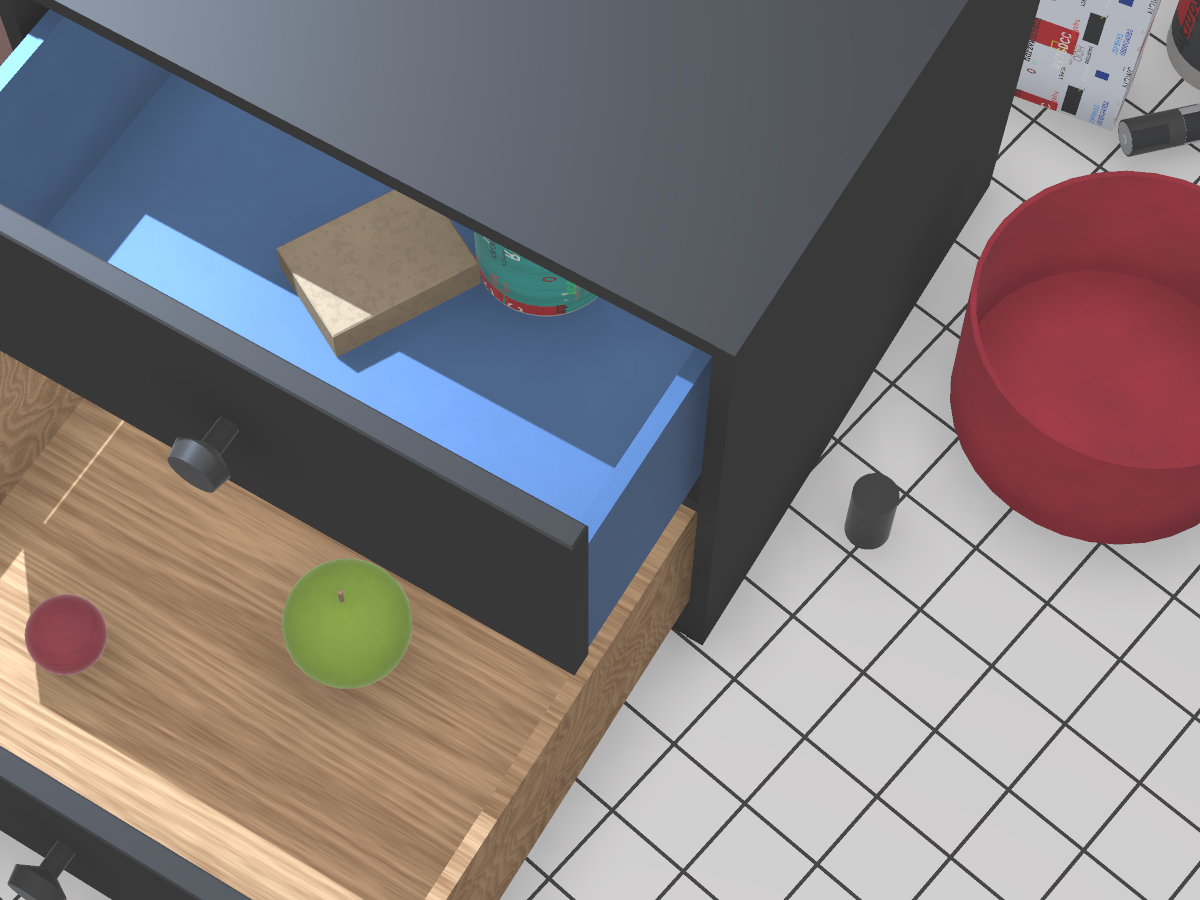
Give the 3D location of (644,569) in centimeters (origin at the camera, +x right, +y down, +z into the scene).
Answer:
(2.0, 5.5, 112.0)

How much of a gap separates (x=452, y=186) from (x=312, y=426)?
0.113 meters

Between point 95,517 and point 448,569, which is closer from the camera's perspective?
point 448,569

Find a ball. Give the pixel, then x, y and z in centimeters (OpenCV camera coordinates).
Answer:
(65, 634), at (-25.9, 8.9, 118.0)

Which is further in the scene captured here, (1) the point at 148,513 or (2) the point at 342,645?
(1) the point at 148,513

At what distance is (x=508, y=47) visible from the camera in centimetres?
102.3

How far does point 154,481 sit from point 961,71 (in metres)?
0.464

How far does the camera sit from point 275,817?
1.179 m

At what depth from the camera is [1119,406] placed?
4.232ft

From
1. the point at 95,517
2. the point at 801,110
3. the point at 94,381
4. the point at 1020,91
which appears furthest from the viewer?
the point at 1020,91

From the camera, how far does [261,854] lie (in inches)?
46.11

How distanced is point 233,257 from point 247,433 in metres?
0.145

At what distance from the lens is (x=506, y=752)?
1194mm

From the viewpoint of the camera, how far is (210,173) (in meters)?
1.167

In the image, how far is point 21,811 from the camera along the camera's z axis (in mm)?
1092

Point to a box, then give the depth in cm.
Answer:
(377, 268), 112.0 cm

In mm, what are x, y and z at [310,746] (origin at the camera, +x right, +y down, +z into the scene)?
(-142, 146, 1195)

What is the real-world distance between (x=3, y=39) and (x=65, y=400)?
114.8cm

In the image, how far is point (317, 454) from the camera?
100.4 cm
